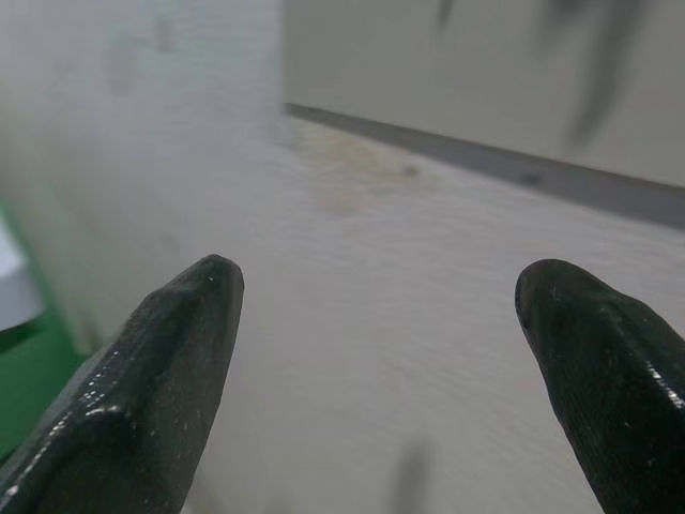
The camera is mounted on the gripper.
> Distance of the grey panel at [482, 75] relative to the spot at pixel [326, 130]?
About 9.2 centimeters, straight-line.
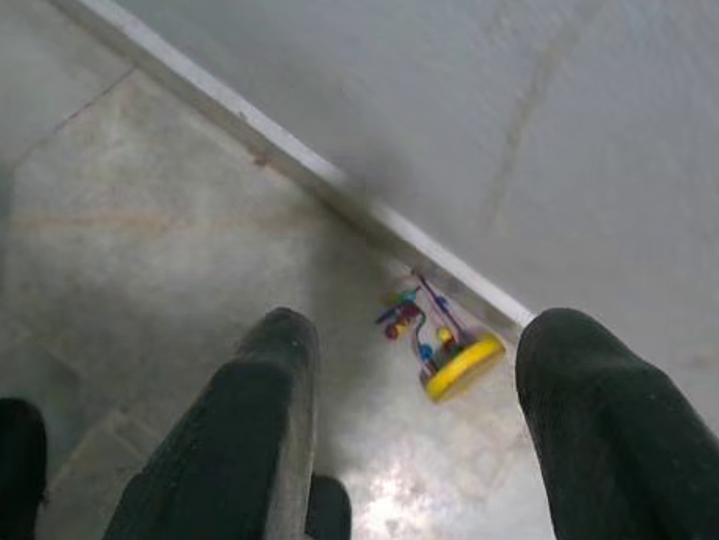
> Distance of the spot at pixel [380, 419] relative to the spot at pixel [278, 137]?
About 29.2 centimeters, straight-line.
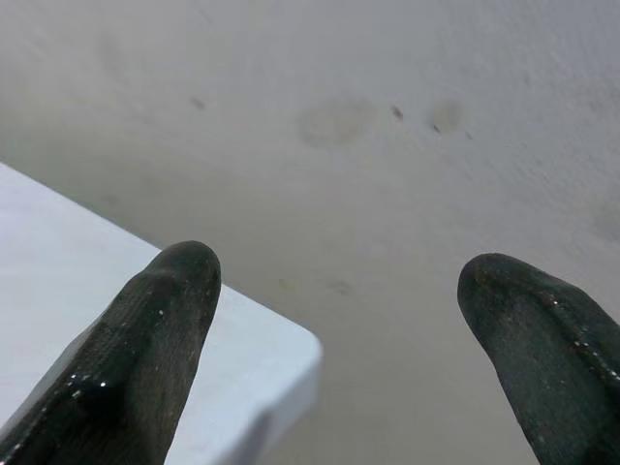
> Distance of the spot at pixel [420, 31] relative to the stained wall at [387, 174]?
About 11.4 centimeters, straight-line.
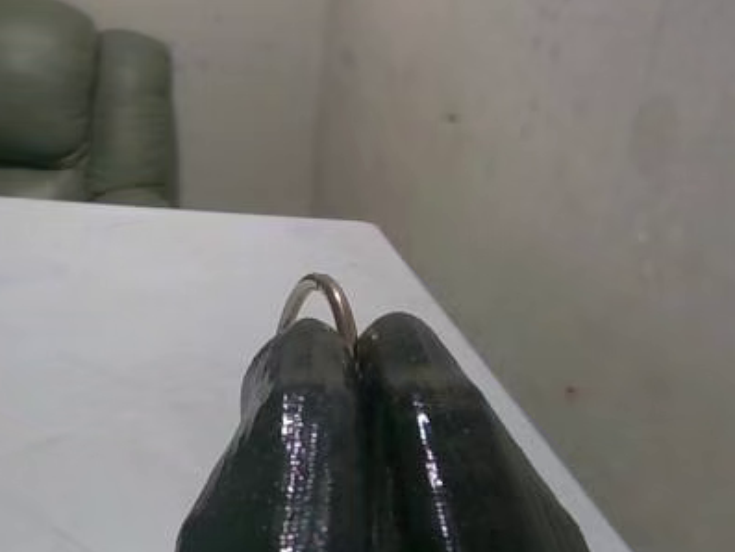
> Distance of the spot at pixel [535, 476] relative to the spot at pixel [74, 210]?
About 85.1 centimeters, straight-line.
